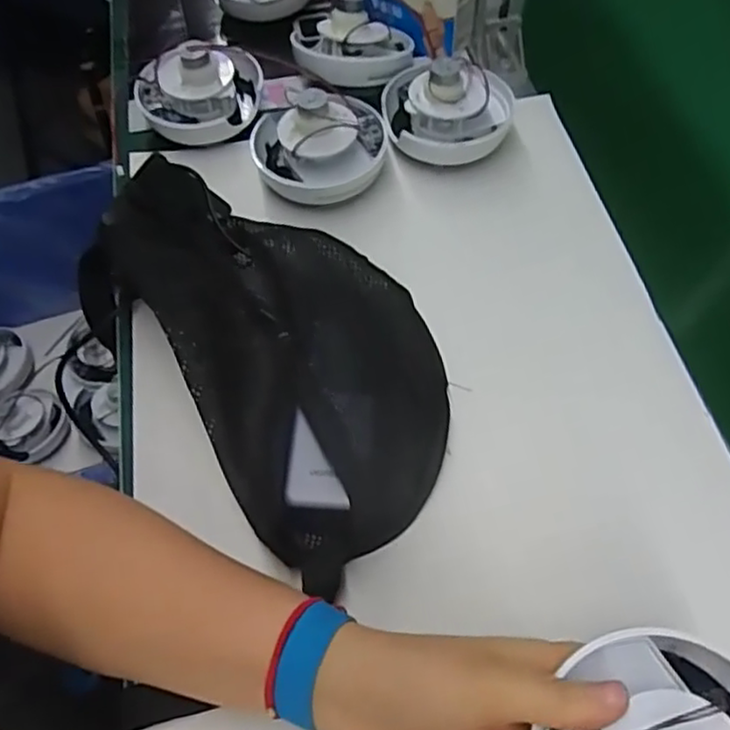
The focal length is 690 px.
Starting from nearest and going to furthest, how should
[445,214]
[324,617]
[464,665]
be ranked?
1. [464,665]
2. [324,617]
3. [445,214]

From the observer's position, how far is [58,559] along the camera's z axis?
1.071 feet

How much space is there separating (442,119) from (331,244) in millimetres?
151

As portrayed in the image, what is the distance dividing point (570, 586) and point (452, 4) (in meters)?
0.475

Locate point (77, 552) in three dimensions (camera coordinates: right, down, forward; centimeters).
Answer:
(-13.7, 9.0, 32.8)

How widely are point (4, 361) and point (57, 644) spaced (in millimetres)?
622

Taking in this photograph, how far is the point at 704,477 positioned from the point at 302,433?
0.251 metres

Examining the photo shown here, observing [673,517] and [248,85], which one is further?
[248,85]

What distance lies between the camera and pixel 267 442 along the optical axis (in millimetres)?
419

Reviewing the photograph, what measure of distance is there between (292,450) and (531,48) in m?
0.842

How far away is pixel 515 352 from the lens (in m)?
0.498

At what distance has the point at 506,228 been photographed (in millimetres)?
537

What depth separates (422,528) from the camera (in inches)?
16.91

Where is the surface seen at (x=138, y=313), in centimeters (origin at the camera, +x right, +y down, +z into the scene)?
(-15.9, -3.6, 48.4)

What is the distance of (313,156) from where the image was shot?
1.714 feet

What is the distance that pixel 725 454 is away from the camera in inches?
16.84

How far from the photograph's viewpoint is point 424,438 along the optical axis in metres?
0.430

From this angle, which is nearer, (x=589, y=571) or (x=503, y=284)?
(x=589, y=571)

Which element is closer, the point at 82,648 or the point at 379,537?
the point at 82,648

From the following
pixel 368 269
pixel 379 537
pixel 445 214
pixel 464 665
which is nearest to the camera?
pixel 464 665

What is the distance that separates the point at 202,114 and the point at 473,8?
25.7cm

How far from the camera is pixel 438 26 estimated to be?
0.607 meters

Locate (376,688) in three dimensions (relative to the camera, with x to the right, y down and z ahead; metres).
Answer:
(0.005, 0.140, 0.297)
